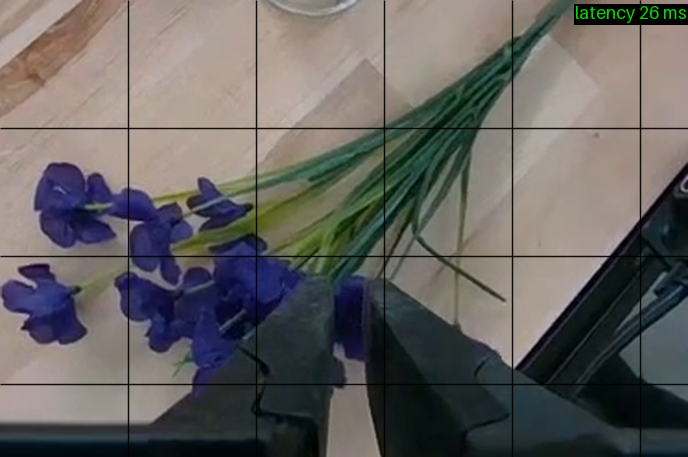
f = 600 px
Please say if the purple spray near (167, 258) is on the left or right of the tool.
left
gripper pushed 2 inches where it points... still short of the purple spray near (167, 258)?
yes
